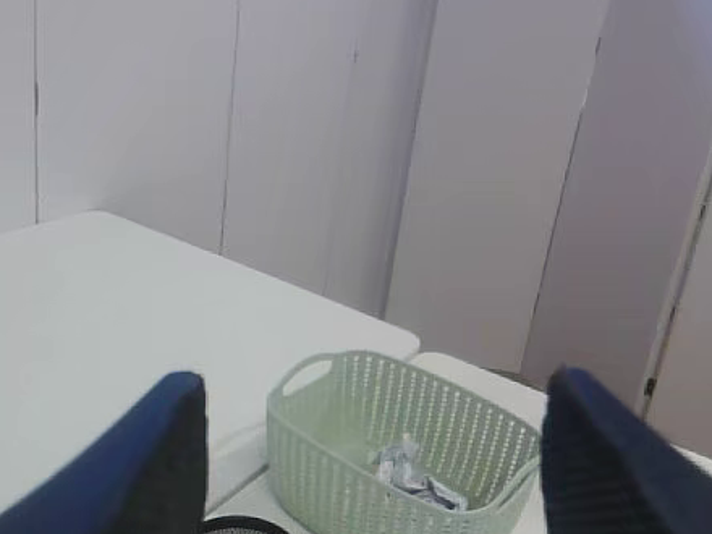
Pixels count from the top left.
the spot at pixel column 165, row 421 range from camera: 4.0 inches
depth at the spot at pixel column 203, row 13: 53.8 inches
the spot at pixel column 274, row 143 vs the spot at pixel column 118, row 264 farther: the spot at pixel column 274, row 143
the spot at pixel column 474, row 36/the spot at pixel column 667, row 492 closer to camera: the spot at pixel column 667, row 492
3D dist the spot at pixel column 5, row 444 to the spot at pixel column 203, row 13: 33.7 inches
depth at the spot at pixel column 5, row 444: 30.1 inches
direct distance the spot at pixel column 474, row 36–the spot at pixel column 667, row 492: 79.4 inches
